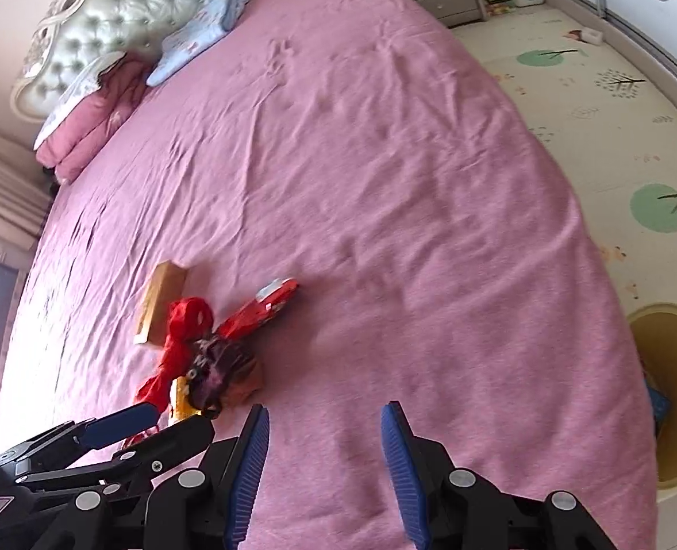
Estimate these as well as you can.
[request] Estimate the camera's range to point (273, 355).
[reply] About 34.5 cm from the camera.
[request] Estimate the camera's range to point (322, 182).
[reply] About 42.5 cm from the camera.
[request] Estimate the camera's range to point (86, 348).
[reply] About 57.8 cm from the camera.
